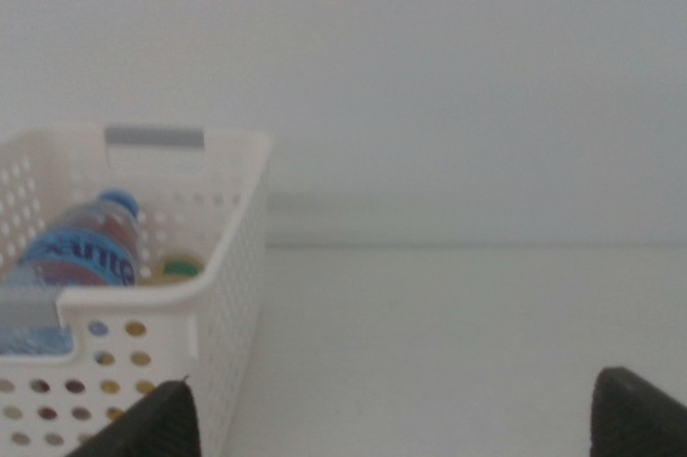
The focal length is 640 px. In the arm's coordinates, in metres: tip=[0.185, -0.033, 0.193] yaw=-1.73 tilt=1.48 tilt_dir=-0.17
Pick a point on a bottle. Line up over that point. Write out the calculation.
Bottle: at (76, 264)
Spot straight below the gripper: below the image
Gap right in the image ≈ -0.165 m
Gap up in the image ≈ 0.235 m
Image right, in the arm's axes = (cos(yaw), sin(yaw)) = (cos(-1.73), sin(-1.73)) = (-0.159, -0.987)
Image up, in the arm's axes = (-sin(yaw), cos(yaw)) = (0.987, -0.159)
Move = gap right × image right + gap up × image up = -0.165 × (-0.159, -0.987) + 0.235 × (0.987, -0.159) = (0.258, 0.125) m
Target = tip + move = (0.185, -0.033) + (0.258, 0.125) = (0.443, 0.092) m
Distance to move = √(0.258² + 0.125²) = 0.287 m
Lined up before the move (within 0.02 m)? 0.287 ≥ 0.02, so no
